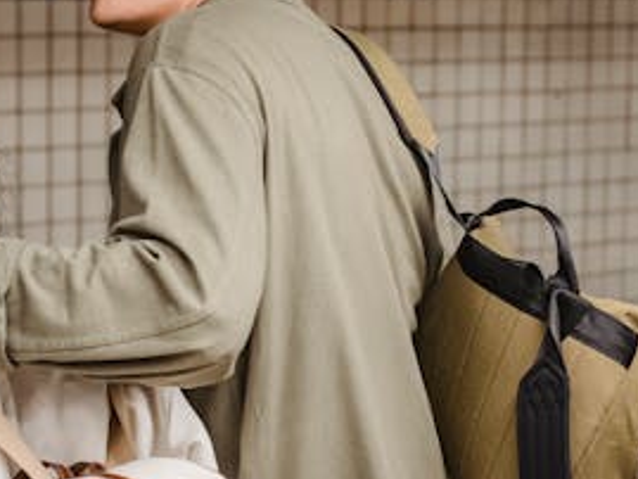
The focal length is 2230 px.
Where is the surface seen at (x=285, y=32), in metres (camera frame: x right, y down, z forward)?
(-0.04, -0.27, 2.97)

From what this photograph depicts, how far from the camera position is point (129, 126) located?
2831 mm

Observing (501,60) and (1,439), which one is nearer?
(1,439)

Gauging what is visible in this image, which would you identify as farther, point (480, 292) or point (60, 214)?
point (60, 214)

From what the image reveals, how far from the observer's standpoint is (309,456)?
293cm

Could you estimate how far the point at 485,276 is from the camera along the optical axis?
3093 millimetres

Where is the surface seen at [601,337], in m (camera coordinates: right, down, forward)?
(0.38, 0.13, 3.02)

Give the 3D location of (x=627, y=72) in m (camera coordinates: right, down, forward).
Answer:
(0.98, -0.53, 7.15)

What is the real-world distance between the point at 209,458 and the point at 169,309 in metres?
0.23

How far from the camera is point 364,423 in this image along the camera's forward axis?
2.95 m

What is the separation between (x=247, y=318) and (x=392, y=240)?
0.43 metres

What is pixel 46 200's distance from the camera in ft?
18.5

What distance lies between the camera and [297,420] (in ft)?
9.60

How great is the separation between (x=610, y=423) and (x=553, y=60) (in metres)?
3.99

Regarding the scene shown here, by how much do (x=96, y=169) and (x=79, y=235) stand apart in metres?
0.18

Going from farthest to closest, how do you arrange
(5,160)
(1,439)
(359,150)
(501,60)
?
(501,60) → (5,160) → (359,150) → (1,439)

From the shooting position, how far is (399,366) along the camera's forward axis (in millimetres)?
3031

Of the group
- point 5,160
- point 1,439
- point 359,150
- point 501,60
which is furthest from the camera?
point 501,60

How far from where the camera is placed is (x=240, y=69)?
2857 mm

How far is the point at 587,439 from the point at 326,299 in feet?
1.35

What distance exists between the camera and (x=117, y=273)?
2.63 meters

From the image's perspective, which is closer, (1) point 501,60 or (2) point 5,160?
(2) point 5,160

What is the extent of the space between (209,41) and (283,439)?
53 centimetres
